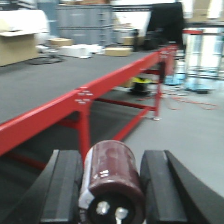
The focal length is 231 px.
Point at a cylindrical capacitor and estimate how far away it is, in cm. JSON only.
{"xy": [114, 174], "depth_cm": 10.1}
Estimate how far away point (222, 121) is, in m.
2.245
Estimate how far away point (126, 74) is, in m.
1.569
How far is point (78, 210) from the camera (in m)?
0.091
